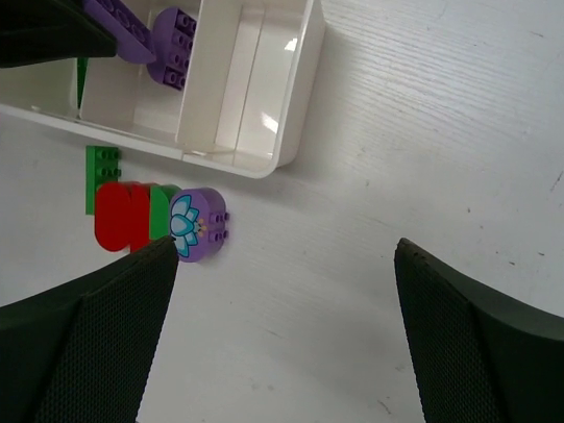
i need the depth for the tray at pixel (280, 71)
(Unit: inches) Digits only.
13.6
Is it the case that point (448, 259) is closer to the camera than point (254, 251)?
Yes.
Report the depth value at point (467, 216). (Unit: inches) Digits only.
12.4
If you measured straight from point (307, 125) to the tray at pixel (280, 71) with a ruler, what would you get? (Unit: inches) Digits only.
2.0
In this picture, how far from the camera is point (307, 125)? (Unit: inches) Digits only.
13.6
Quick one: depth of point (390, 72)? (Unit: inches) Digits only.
12.7
